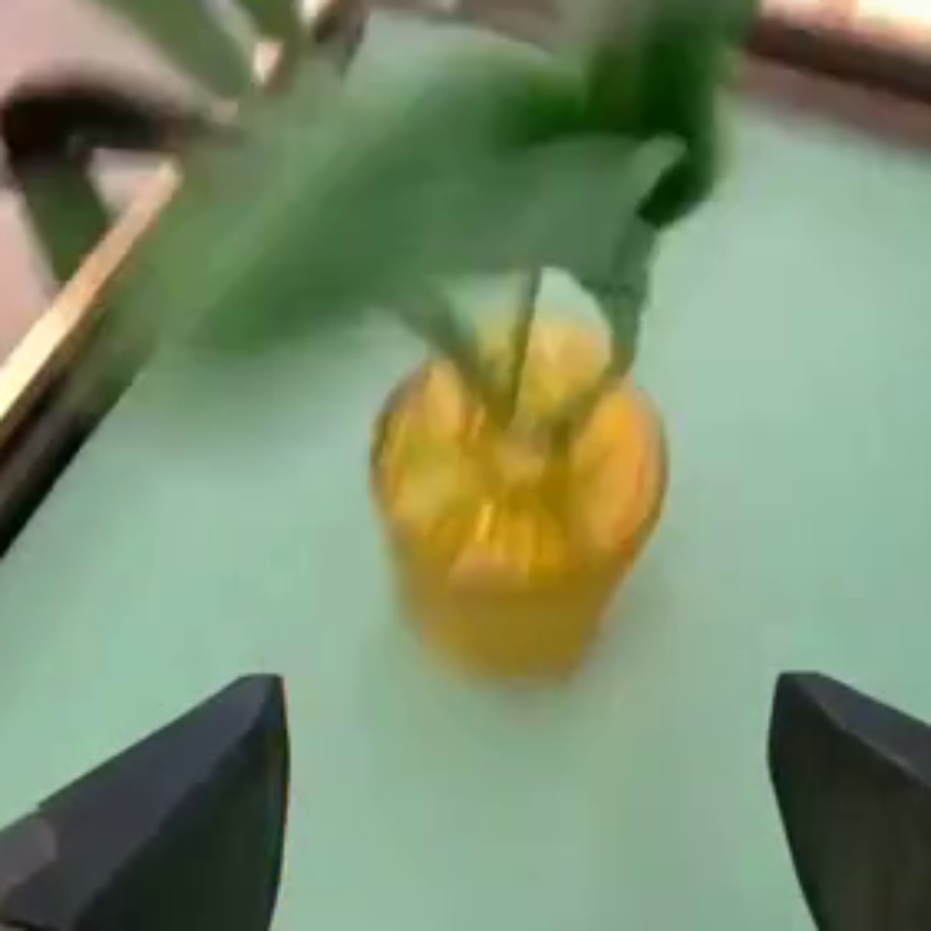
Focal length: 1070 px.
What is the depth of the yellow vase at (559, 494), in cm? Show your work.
True size ≈ 6.7 cm
Opposite edges: (390, 542), (664, 465)
Apparent size = sqrt((664 - 390)^2 + (542 - 465)^2) = 285 px
Depth = focal length * true size / apparent size = 1070 * 6.7 / 285 = 25.2 cm
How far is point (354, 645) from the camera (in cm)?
30.9
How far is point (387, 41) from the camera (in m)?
0.429
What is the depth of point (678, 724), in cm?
29.7
